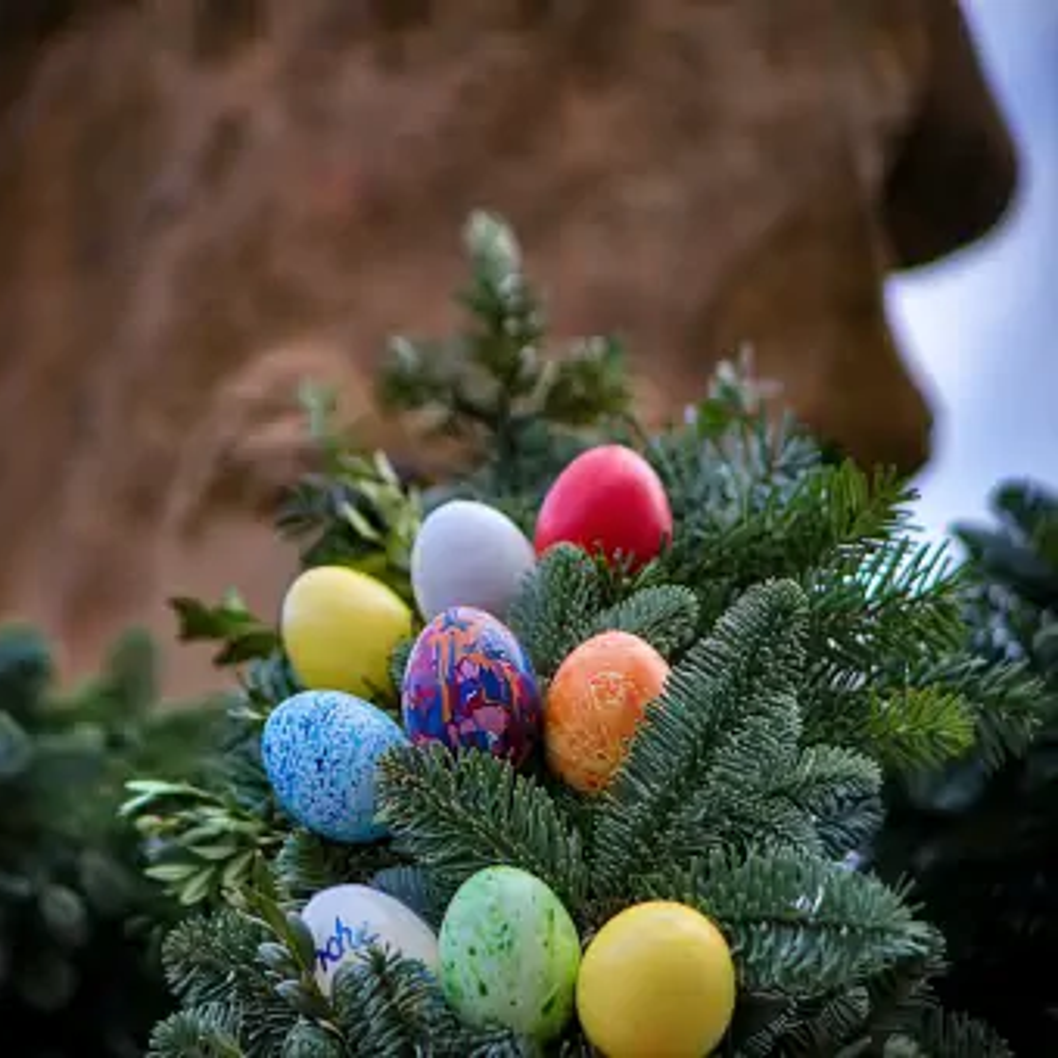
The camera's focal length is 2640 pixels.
So how far away from us is the pale blue egg at pixel x=328, y=763 in this picture (centimetres)?
From where the picture was taken, the pale blue egg at pixel x=328, y=763 is about 90.2 cm away.

the depth at the green speckled egg at pixel x=508, y=953 (centimetres)?
Seen from the camera, the green speckled egg at pixel x=508, y=953 lies at a depth of 80.3 cm.

what's the real distance the pale blue egg at pixel x=328, y=763 to the purple patterned egg at pixel x=471, y=689
[centimetres]
The real-world distance between the pale blue egg at pixel x=328, y=763 and the purple patterned egg at pixel x=471, y=689 is approximately 5.7 cm.

Which one is less deep in the scene, the red easter egg at pixel x=608, y=508 or the spot at pixel x=530, y=468?
In the comparison between the red easter egg at pixel x=608, y=508 and the spot at pixel x=530, y=468, the closer to the camera is the red easter egg at pixel x=608, y=508.

